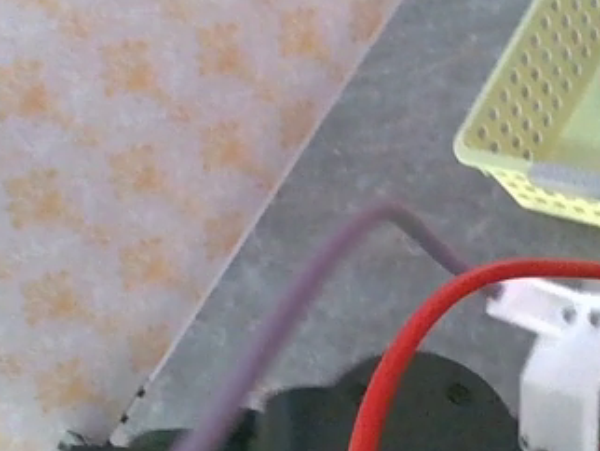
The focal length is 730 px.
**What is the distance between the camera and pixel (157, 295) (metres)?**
0.756 m

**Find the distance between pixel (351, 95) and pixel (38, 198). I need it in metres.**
0.300 m

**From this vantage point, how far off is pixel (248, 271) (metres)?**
0.673 m

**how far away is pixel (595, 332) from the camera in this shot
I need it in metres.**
0.257 m

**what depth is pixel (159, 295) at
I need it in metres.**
0.755 m

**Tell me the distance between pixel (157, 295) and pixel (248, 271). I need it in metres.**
0.132 m

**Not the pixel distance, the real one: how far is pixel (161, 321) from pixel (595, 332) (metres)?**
0.569 m

